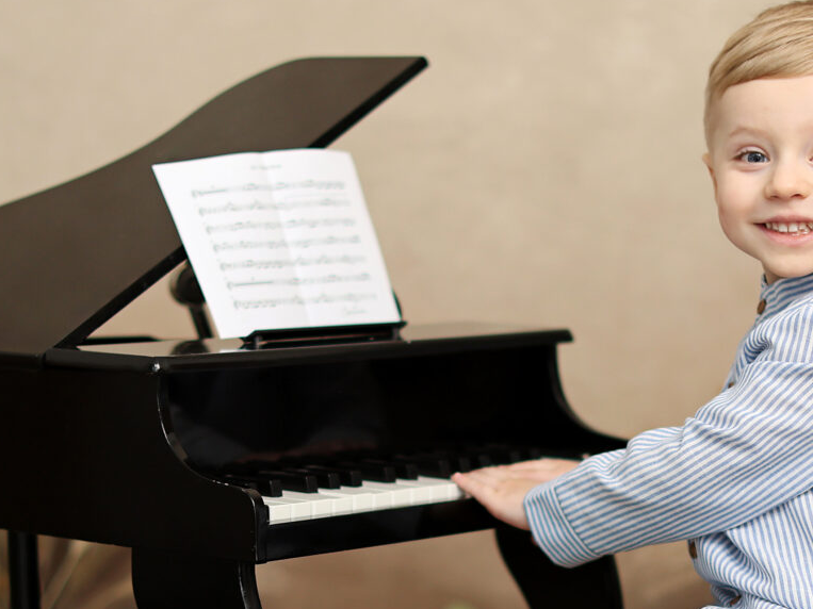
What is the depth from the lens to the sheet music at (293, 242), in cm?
288.5
